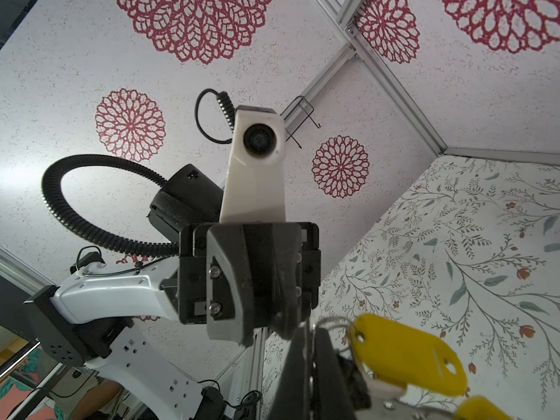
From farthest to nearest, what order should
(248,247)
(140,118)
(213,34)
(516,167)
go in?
(140,118) > (213,34) > (516,167) > (248,247)

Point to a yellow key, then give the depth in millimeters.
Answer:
(406, 359), 93 millimeters

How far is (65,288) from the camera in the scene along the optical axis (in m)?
0.377

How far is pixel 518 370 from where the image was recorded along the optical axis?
0.257 metres

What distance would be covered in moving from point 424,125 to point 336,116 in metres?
0.250

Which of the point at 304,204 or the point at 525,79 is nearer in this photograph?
the point at 525,79

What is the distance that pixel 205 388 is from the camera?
0.536m

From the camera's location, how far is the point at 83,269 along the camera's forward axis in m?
0.399

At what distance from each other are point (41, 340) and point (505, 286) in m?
0.630

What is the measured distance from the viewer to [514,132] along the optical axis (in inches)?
17.17

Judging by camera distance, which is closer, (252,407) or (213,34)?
(252,407)

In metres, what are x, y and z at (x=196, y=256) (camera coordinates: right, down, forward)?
(-0.054, 0.029, 0.183)

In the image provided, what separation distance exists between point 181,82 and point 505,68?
0.694 m

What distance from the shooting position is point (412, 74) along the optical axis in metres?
0.567

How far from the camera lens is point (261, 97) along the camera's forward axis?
68.7 cm

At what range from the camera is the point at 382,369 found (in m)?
0.088

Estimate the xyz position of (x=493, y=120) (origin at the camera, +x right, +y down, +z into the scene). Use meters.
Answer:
(0.429, -0.169, 0.460)

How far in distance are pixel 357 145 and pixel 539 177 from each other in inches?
16.47
